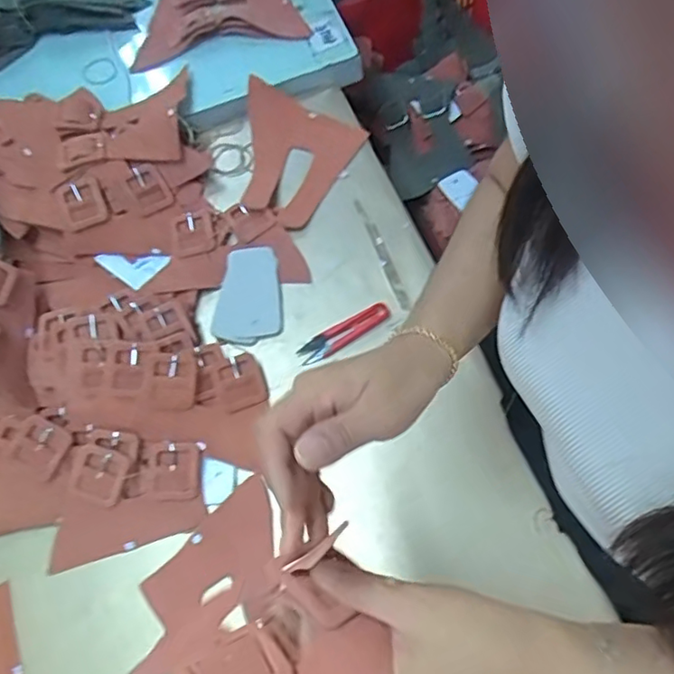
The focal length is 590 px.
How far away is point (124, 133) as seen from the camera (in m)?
0.681

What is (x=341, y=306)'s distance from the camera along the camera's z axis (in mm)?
618

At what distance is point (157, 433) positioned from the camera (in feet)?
1.827

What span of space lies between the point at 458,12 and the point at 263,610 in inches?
44.04

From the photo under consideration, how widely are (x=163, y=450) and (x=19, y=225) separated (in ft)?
1.012

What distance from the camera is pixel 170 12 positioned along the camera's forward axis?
0.783m

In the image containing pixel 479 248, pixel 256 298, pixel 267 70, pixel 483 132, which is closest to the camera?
pixel 479 248

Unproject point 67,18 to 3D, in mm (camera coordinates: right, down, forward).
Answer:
(-360, -425, 789)

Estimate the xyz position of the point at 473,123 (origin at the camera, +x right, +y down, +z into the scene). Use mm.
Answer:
(215, -336, 929)

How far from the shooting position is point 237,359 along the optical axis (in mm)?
593

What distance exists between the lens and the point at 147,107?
715 millimetres

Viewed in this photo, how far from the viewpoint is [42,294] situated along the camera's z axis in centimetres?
66.2

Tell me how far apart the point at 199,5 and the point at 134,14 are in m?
0.094

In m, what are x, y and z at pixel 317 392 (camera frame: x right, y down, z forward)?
(-0.010, 0.029, 0.312)

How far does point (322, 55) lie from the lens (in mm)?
728

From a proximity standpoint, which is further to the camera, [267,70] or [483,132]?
[483,132]

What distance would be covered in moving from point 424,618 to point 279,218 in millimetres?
470

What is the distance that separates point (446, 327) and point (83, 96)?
58.5cm

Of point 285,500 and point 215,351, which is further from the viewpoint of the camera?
point 215,351

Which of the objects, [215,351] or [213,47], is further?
[213,47]

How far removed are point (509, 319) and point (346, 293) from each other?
0.292m

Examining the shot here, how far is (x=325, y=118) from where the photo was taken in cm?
71.4

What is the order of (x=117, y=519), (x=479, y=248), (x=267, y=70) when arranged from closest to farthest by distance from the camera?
(x=479, y=248) < (x=117, y=519) < (x=267, y=70)
